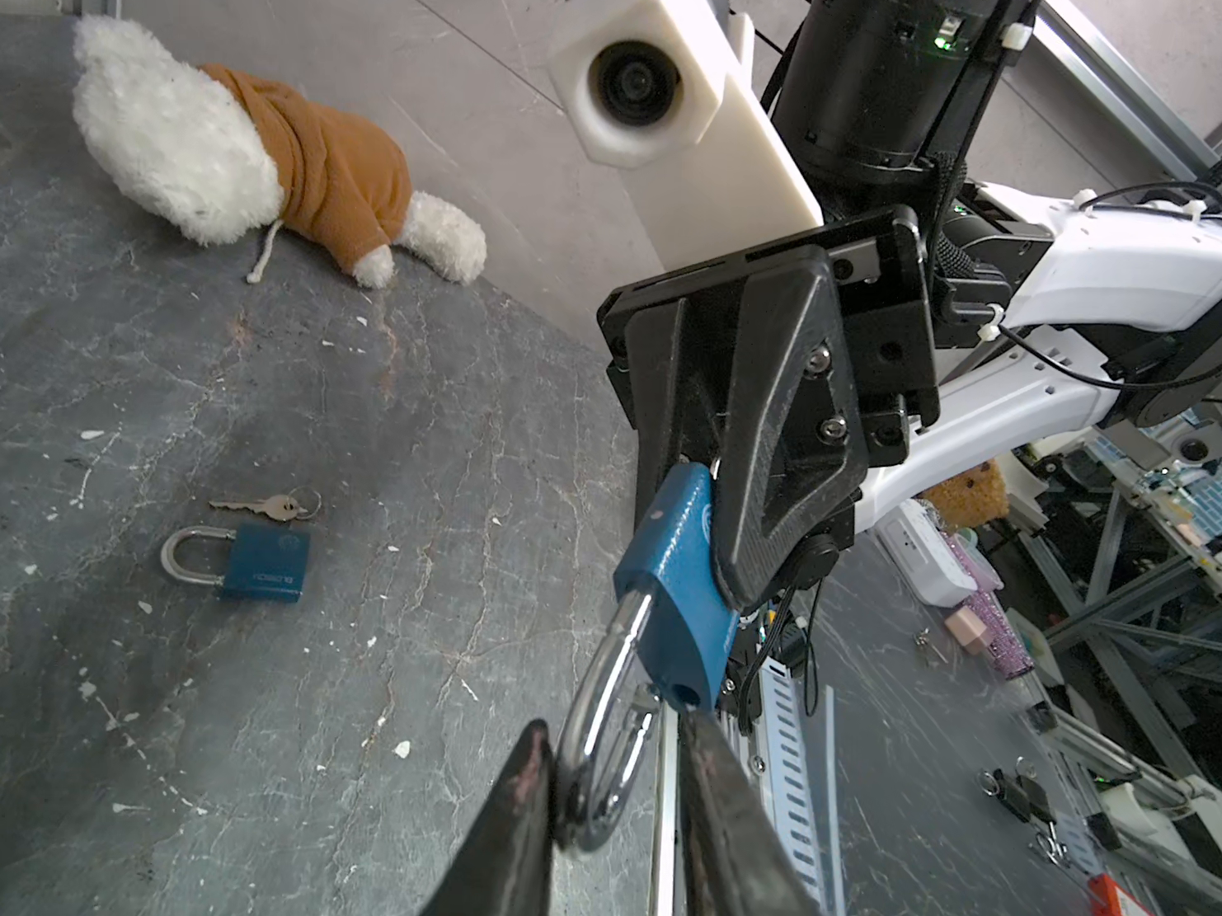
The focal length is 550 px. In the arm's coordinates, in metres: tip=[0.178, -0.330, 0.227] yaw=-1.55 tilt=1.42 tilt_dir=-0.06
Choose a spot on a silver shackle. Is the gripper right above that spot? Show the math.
Silver shackle: pixel (589, 736)
Going straight down, the gripper lands: below the image
Error right in the image ≈ -0.011 m
Error up in the image ≈ -0.004 m
Image right, in the arm's axes = (cos(yaw), sin(yaw)) = (cos(-1.55), sin(-1.55)) = (0.021, -1.000)
Image up, in the arm's axes = (-sin(yaw), cos(yaw)) = (1.000, 0.021)
Move = error right · image right + error up · image up = -0.011 · (0.021, -1.000) + (-0.004) · (1.000, 0.021) = (-0.004, 0.011) m
Target = tip + move = (0.178, -0.330) + (-0.004, 0.011) = (0.174, -0.319) m
Length of the move = √((-0.004)² + 0.011²) = 0.012 m
Lined up (within 0.02 m)? 0.012 < 0.02, so yes
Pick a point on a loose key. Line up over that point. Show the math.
Loose key: pixel (272, 509)
Going straight down, the gripper lands: below the image
Error right in the image ≈ -0.115 m
Error up in the image ≈ 0.190 m
Image right, in the arm's axes = (cos(yaw), sin(yaw)) = (cos(-1.55), sin(-1.55)) = (0.021, -1.000)
Image up, in the arm's axes = (-sin(yaw), cos(yaw)) = (1.000, 0.021)
Move = error right · image right + error up · image up = -0.115 · (0.021, -1.000) + 0.190 · (1.000, 0.021) = (0.188, 0.119) m
Target = tip + move = (0.178, -0.330) + (0.188, 0.119) = (0.366, -0.211) m
Length of the move = √(0.188² + 0.119²) = 0.222 m
Lined up already (within 0.02 m)? 0.222 ≥ 0.02, so no
